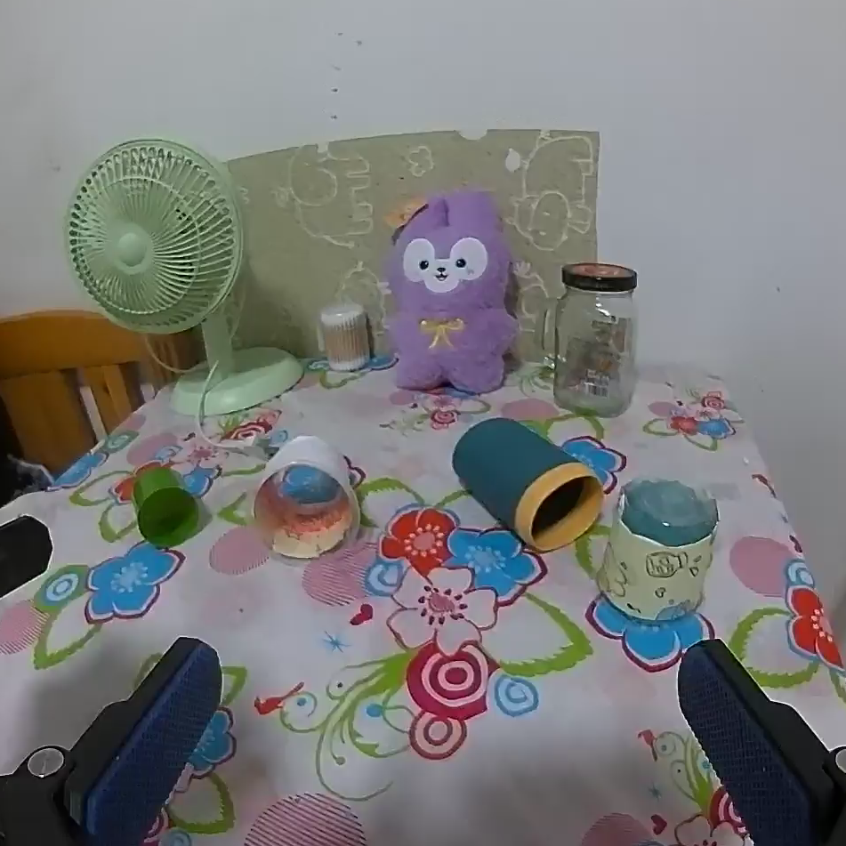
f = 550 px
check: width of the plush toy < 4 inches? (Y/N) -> N.
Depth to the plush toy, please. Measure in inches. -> 21.8 inches.
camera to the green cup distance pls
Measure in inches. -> 16.0 inches.
